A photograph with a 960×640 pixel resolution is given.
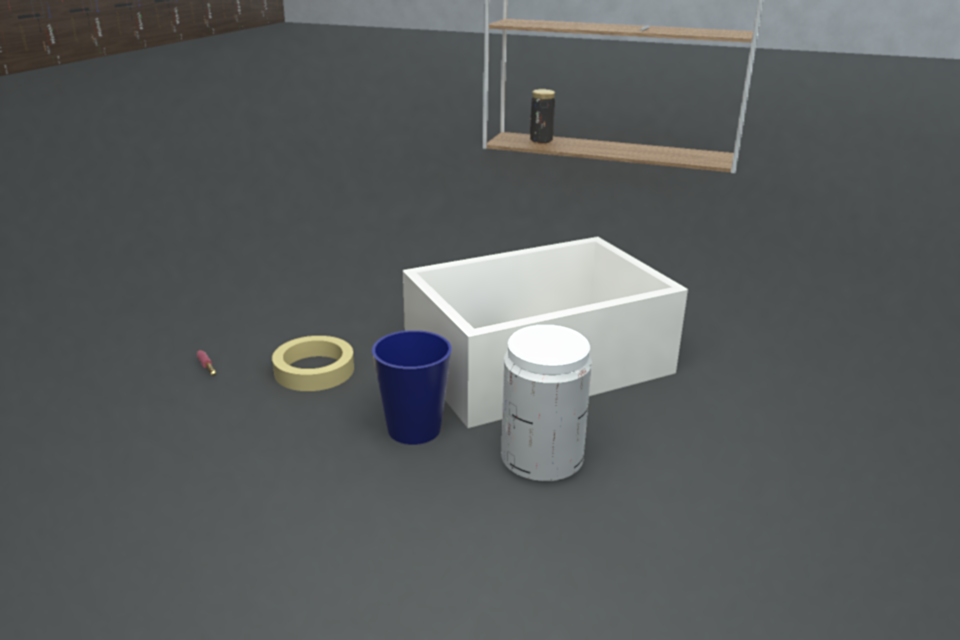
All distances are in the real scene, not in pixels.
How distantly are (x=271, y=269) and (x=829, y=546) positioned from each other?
93.9 cm

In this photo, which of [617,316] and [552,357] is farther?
[617,316]

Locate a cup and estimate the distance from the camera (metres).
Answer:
[412, 386], 0.836 metres

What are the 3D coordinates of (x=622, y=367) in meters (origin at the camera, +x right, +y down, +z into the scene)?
(0.178, 0.059, 0.984)

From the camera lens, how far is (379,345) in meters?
0.875

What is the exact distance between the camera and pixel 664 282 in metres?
0.997

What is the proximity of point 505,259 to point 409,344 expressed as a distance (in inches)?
9.04

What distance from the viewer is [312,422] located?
91.9 cm

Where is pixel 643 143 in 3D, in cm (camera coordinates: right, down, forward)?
(43.9, -47.4, 211.7)

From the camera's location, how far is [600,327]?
939 mm

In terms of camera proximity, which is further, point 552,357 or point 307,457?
point 307,457

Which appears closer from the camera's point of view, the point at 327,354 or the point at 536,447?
the point at 536,447

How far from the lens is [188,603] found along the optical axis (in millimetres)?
674

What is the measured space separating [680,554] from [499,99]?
6.950 ft

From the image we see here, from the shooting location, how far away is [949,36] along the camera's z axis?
3.558 meters

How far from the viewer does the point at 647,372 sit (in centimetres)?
100.8

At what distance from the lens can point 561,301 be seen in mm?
1141

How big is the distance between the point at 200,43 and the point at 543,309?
3.211 m
